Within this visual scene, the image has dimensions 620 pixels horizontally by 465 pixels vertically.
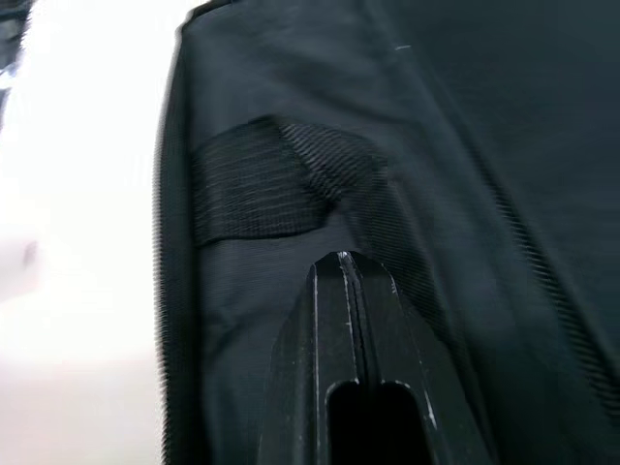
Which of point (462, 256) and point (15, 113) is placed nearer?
point (462, 256)

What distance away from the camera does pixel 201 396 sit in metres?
0.094

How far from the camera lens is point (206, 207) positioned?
0.121m

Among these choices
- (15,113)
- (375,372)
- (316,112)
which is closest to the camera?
(375,372)

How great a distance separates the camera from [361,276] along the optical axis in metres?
0.077

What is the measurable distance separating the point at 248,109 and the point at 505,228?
3.64 inches

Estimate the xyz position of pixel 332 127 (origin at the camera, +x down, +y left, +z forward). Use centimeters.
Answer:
(-3.3, -0.7, 12.2)

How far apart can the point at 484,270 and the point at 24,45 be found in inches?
10.54

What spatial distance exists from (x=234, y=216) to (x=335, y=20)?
94 millimetres

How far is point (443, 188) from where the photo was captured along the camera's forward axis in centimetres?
10.6

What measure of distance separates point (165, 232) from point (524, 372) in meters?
0.102

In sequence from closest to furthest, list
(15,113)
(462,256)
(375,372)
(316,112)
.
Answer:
1. (375,372)
2. (462,256)
3. (316,112)
4. (15,113)

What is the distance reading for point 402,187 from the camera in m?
0.107

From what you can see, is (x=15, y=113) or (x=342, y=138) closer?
(x=342, y=138)

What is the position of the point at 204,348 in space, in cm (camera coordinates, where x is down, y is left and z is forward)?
(3.1, 2.8, 10.1)

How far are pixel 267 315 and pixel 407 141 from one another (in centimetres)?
6.6

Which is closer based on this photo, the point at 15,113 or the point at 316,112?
the point at 316,112

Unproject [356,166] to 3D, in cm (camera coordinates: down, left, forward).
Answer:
(-1.9, -1.3, 11.2)

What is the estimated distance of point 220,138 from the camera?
134 millimetres

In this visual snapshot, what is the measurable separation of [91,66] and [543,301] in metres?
0.232

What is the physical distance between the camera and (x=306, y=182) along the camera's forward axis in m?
0.115

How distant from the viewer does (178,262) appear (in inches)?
4.38

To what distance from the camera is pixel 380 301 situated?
7.1 centimetres
